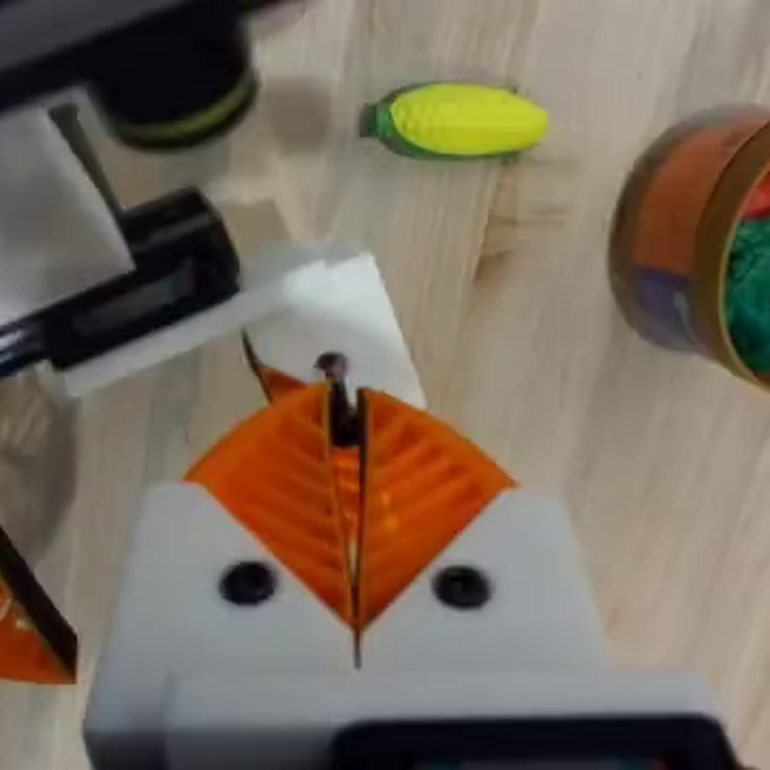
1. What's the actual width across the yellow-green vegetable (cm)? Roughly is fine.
3
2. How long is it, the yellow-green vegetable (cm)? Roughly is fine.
9
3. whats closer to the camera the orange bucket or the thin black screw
thin black screw
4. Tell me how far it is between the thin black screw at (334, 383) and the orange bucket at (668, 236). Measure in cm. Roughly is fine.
25
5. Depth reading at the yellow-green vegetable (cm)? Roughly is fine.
36
